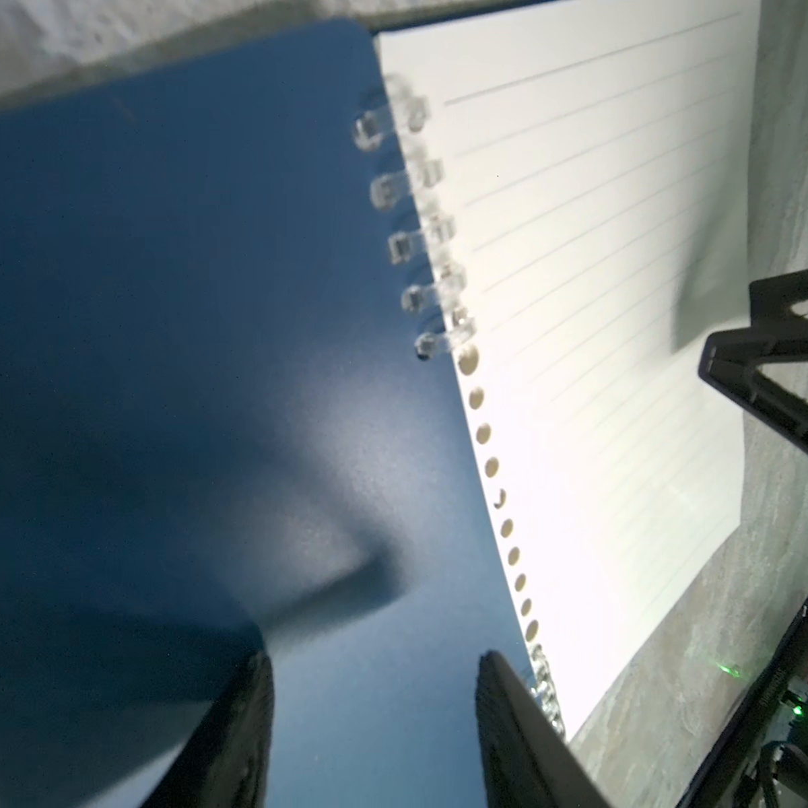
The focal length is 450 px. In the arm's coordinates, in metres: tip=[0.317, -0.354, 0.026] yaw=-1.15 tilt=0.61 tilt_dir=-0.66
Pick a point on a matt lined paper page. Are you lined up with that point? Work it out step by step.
Matt lined paper page: pixel (586, 132)
Spot straight below the gripper: (339, 624)
Offset right in the image ≈ 0.068 m
Offset up in the image ≈ 0.111 m
Image right, in the arm's axes = (cos(yaw), sin(yaw)) = (cos(-1.15), sin(-1.15)) = (0.408, -0.913)
Image up, in the arm's axes = (-sin(yaw), cos(yaw)) = (0.913, 0.408)
Move = offset right × image right + offset up × image up = 0.068 × (0.408, -0.913) + 0.111 × (0.913, 0.408) = (0.129, -0.017) m
Target = tip + move = (0.317, -0.354) + (0.129, -0.017) = (0.446, -0.371) m
Length of the move = √(0.129² + (-0.017)²) = 0.130 m
Lined up (within 0.02 m)? 0.130 ≥ 0.02, so no
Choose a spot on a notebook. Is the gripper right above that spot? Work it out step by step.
Notebook: pixel (110, 450)
Spot straight below the gripper: (339, 624)
Offset right in the image ≈ -0.043 m
Offset up in the image ≈ 0.048 m
Image right, in the arm's axes = (cos(yaw), sin(yaw)) = (cos(-1.15), sin(-1.15)) = (0.408, -0.913)
Image up, in the arm's axes = (-sin(yaw), cos(yaw)) = (0.913, 0.408)
Move = offset right × image right + offset up × image up = -0.043 × (0.408, -0.913) + 0.048 × (0.913, 0.408) = (0.026, 0.059) m
Target = tip + move = (0.317, -0.354) + (0.026, 0.059) = (0.343, -0.295) m
Length of the move = √(0.026² + 0.059²) = 0.064 m
Lined up (within 0.02 m)? 0.064 ≥ 0.02, so no
